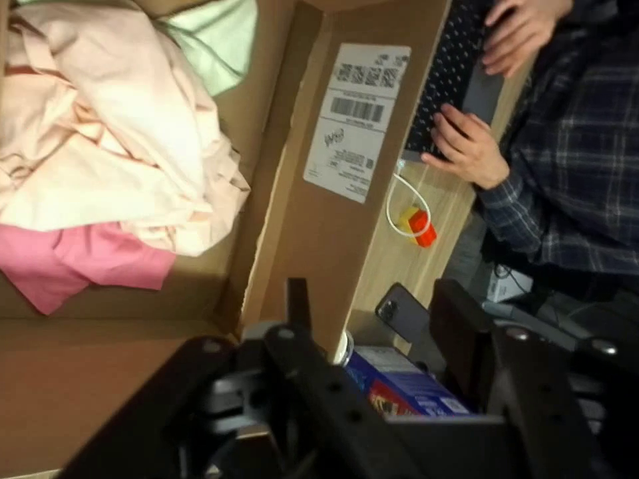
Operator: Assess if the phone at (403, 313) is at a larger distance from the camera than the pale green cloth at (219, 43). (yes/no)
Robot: Yes
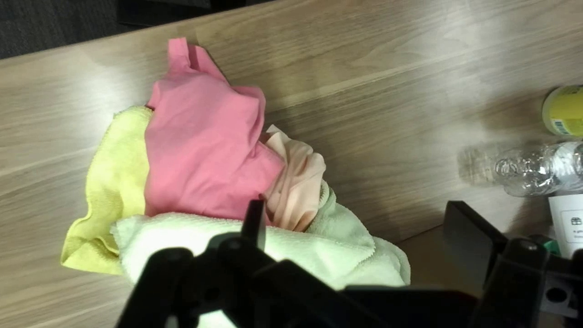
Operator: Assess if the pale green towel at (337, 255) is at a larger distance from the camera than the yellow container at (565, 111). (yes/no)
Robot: No
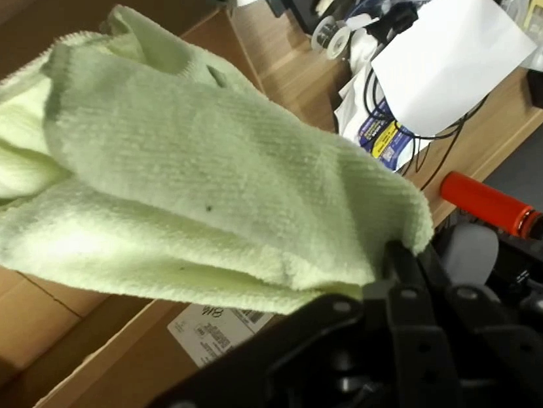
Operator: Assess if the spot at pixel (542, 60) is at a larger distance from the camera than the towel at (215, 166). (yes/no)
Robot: Yes
